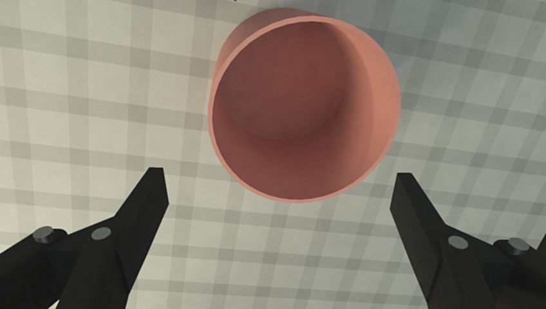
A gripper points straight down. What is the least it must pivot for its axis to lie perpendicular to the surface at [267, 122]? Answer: 0 degrees
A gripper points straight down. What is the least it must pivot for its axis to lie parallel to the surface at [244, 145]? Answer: 1 degree
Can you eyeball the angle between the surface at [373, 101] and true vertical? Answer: 1 degree
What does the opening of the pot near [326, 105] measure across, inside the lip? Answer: 3.9 inches
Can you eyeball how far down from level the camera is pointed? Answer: 65 degrees
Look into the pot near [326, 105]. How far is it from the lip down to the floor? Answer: 3.6 inches
